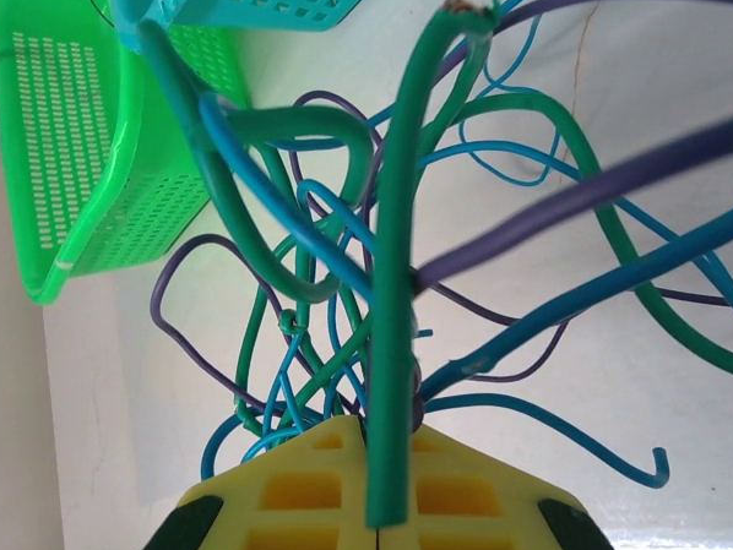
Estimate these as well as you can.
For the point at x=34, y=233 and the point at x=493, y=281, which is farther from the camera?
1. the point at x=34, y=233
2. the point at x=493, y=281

1. the point at x=34, y=233

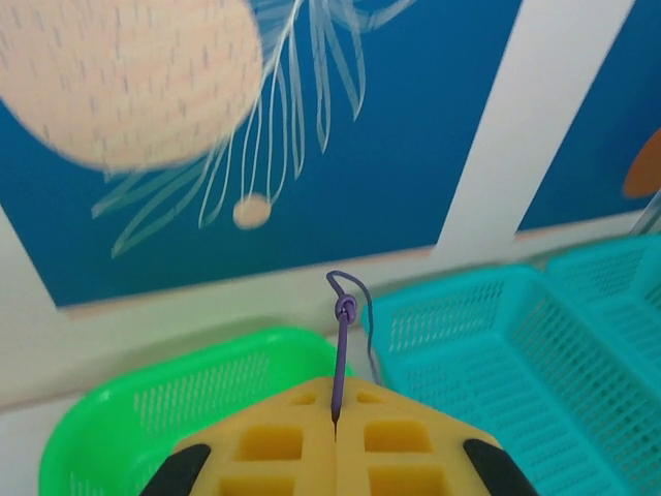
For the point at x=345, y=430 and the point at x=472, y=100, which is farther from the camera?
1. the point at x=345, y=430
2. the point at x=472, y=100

2. the point at x=472, y=100

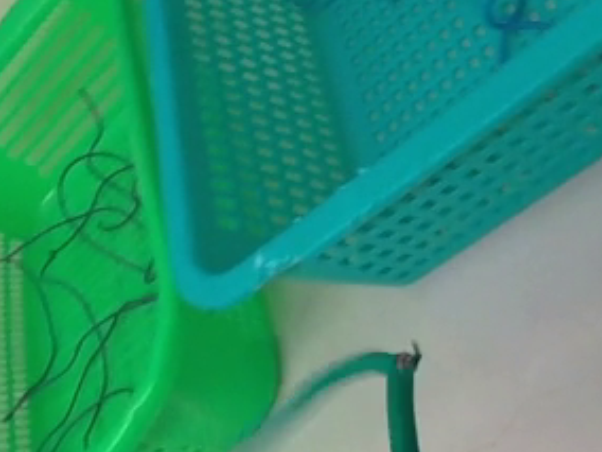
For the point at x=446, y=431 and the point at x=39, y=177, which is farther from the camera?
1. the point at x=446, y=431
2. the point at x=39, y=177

2. the point at x=39, y=177

